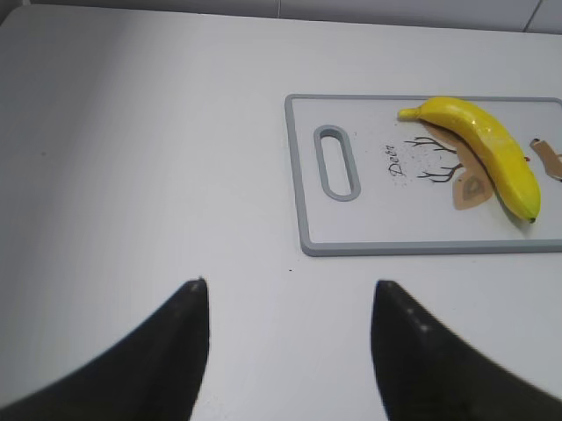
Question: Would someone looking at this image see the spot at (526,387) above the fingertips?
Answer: No.

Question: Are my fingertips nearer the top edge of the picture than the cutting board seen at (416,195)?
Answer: No.

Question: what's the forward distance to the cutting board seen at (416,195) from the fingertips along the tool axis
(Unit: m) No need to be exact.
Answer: 0.32 metres in the pointing direction.

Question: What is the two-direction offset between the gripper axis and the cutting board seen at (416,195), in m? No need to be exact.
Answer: The gripper should go 0.13 metres to the right and 0.08 metres down.

